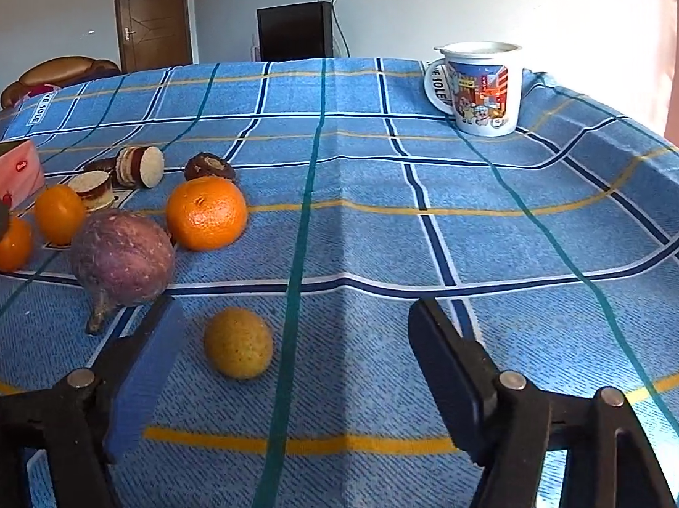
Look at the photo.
[request] Which direction, as seen by the camera, would carry the printed mug away from the yellow-brown round fruit seen at (238, 343) rather than toward it: left or right?
[reply] right
[request] Which is horizontally closer to the left edge of the image, the printed mug or the large orange seen at (207, 212)?
[reply] the large orange
[request] Suppose a cable pulls the large orange seen at (207, 212) and the printed mug toward the lens at the same speed. Does the printed mug arrive first?
[reply] no
